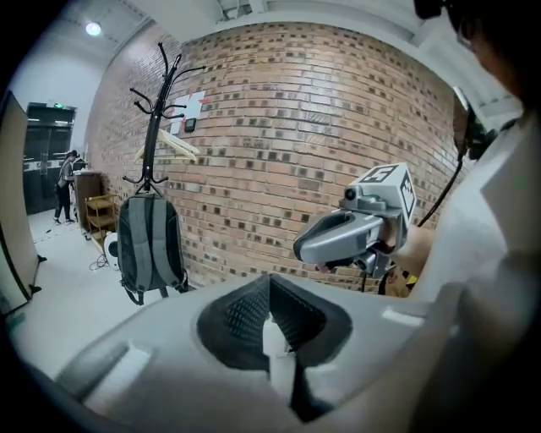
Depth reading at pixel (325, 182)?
634 mm.
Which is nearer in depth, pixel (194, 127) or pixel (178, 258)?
Pixel (178, 258).
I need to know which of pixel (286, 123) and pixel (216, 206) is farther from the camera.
Pixel (216, 206).
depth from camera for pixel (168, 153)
747 mm.
